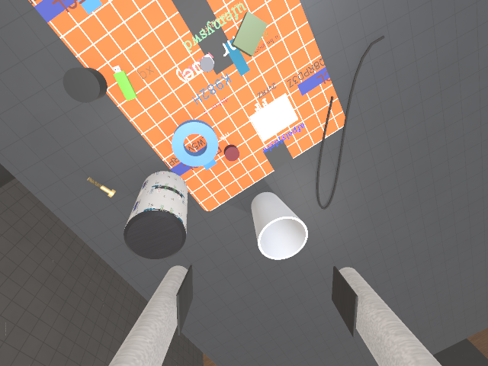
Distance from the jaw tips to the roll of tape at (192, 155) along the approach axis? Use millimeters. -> About 247 millimeters
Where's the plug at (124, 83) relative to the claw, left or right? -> Left
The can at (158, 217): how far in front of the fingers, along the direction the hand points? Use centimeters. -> About 15.3 centimeters
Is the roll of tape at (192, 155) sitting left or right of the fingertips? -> Left
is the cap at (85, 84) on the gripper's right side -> No
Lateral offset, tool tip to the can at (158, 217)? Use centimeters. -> Left: 9.9 centimeters
